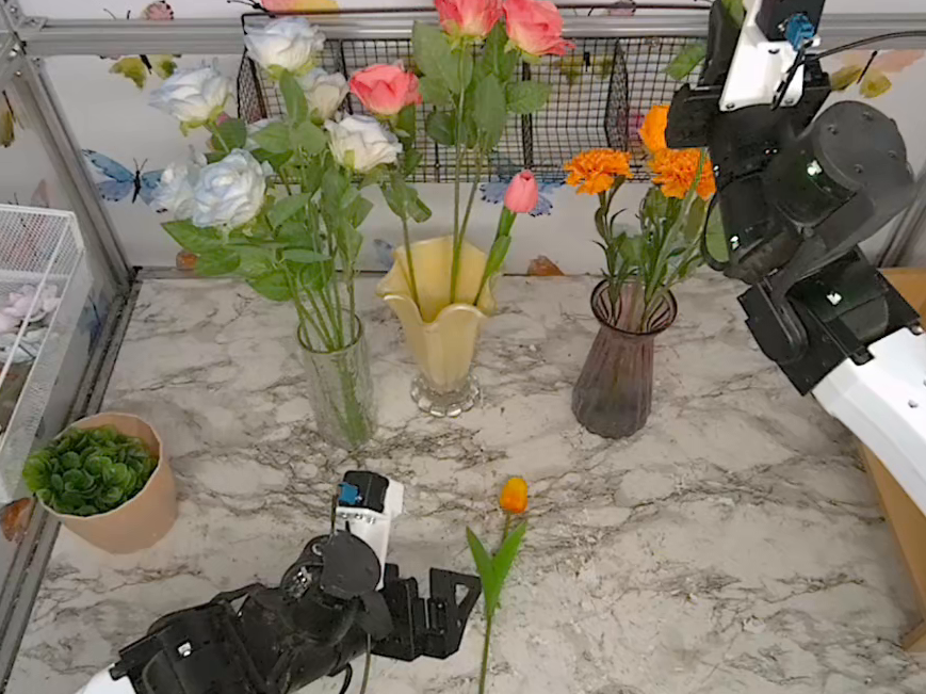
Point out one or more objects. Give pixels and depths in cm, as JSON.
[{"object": "clear glass vase", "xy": [340, 388], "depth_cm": 97.8}]
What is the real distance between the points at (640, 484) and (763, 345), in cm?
50.8
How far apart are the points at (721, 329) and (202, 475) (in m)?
0.75
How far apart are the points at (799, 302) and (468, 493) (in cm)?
57.1
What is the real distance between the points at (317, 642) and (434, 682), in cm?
35.1
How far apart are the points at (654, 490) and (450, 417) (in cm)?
27.8
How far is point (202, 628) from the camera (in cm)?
54.9
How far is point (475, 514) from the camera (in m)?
0.98
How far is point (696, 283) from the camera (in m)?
1.22
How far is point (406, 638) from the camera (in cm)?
63.0
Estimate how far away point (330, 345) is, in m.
0.95
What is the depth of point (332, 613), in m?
0.54
